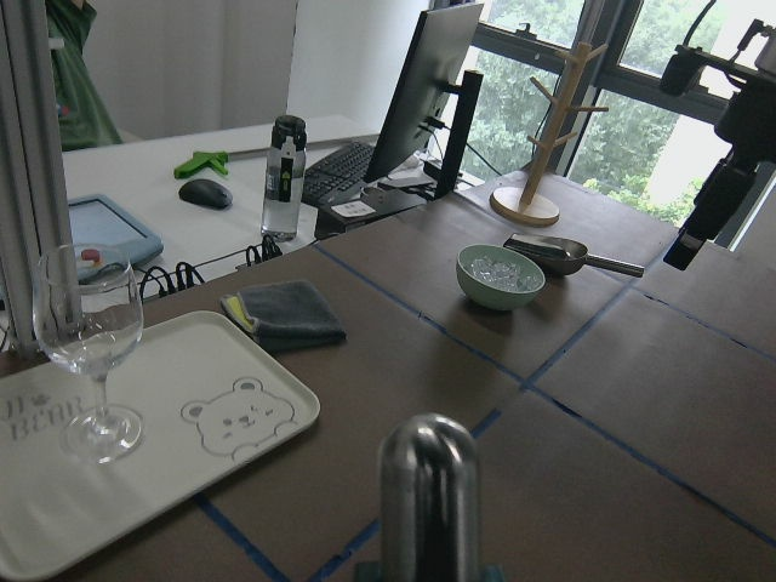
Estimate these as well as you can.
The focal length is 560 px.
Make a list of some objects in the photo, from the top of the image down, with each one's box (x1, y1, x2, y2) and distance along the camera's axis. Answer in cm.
- black computer monitor: [365, 4, 483, 182]; 106.0 cm
- clear water bottle: [261, 115, 307, 241]; 97.2 cm
- black keyboard: [302, 142, 373, 207]; 114.1 cm
- green clip: [173, 152, 228, 179]; 108.3 cm
- black computer mouse: [178, 178, 233, 209]; 97.6 cm
- metal scoop: [503, 233, 644, 278]; 87.9 cm
- green bowl: [456, 244, 546, 310]; 79.3 cm
- gray cloth: [221, 280, 346, 352]; 64.6 cm
- beige bear tray: [0, 312, 319, 580]; 53.5 cm

